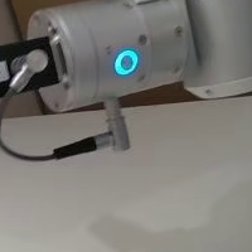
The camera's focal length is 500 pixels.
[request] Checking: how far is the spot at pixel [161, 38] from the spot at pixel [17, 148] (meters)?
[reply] I get 0.418 meters.
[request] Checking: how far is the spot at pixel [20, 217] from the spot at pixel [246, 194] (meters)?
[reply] I get 0.225 meters.
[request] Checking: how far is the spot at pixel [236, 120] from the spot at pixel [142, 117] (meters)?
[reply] I get 0.116 meters.
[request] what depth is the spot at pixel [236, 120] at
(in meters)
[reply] I'd say 0.590 meters.
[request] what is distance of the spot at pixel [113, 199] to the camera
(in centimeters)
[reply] 51.1 centimeters or so.
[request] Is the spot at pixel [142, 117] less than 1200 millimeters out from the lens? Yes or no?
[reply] yes
